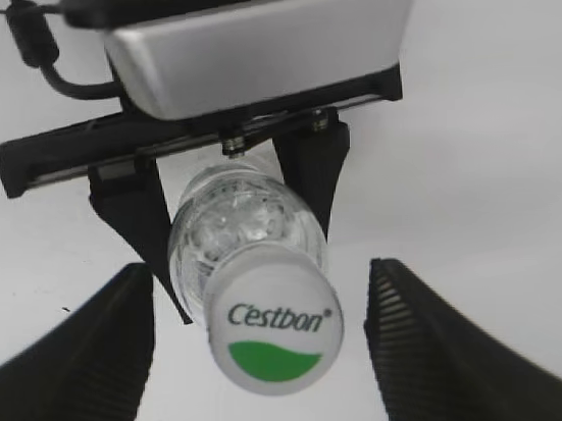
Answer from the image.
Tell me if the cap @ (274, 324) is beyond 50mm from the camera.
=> yes
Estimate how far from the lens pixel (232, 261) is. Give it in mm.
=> It's roughly 110mm from the lens.
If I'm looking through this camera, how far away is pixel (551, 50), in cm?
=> The camera is 28.8cm from pixel (551, 50).
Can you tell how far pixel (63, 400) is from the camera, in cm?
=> Its depth is about 6.9cm.
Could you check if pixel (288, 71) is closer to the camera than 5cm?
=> no
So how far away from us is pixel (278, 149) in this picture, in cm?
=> About 20.2cm from the camera.
